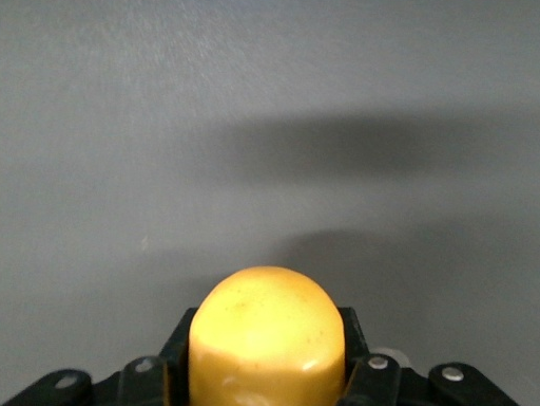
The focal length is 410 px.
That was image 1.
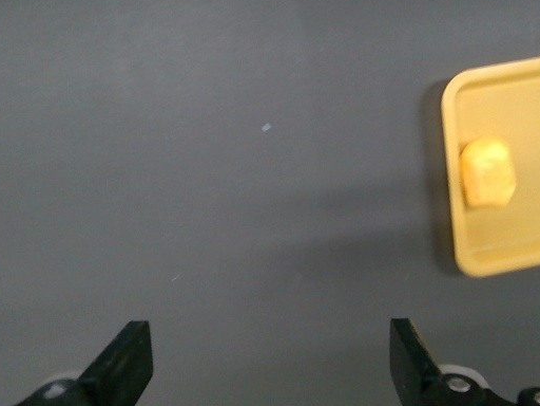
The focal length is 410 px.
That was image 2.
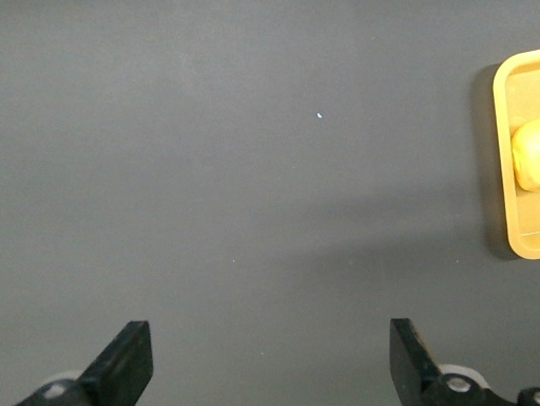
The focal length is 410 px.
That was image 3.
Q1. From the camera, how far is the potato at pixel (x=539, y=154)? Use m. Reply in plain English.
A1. Its depth is about 0.459 meters.

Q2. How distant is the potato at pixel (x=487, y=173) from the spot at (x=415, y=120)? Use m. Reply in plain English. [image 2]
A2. It's about 0.107 meters.

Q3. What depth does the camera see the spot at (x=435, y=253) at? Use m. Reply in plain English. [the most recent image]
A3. It's about 0.540 meters away.

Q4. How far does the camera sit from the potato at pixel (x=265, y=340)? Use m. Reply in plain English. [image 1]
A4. It's roughly 0.115 meters from the lens.

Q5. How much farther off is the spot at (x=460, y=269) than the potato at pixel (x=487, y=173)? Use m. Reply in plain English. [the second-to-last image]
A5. Approximately 0.076 meters.

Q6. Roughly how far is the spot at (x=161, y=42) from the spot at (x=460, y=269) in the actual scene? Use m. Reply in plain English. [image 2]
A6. Estimated: 0.476 meters.

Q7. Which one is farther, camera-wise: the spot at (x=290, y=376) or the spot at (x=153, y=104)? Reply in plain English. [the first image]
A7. Looks like the spot at (x=153, y=104).

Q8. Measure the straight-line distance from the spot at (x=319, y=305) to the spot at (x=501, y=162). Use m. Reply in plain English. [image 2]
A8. My estimate is 0.288 meters.

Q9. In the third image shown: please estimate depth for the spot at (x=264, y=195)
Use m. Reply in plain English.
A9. I'd say 0.536 meters.

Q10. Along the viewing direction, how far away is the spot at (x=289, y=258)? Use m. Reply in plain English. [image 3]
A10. I'd estimate 0.552 meters.

